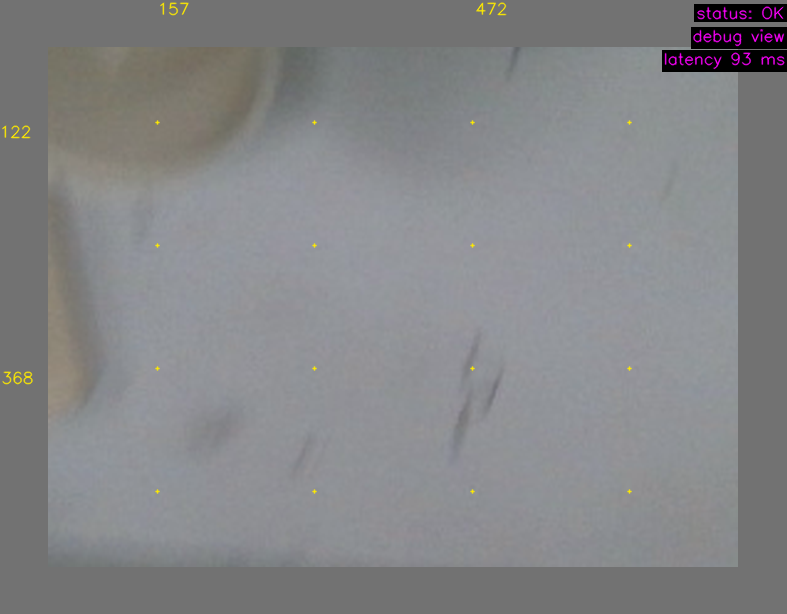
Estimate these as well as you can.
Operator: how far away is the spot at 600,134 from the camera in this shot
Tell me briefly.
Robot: Roughly 35.6 cm from the viewpoint.
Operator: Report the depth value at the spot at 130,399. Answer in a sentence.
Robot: The camera is 47.5 cm from the spot at 130,399.
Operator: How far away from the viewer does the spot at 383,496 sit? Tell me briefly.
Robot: Close to 51.5 cm.
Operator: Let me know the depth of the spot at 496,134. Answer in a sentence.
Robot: That's 35.9 cm.
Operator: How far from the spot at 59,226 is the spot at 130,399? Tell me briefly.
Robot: Estimated: 10.4 cm.
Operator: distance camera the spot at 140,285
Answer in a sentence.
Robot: I'd say 42.5 cm.
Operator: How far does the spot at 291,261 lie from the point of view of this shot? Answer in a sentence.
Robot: Its depth is about 40.9 cm.
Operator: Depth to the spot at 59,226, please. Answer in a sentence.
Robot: It's 40.4 cm away.
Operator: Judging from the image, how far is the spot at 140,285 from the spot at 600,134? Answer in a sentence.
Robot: My estimate is 20.1 cm.
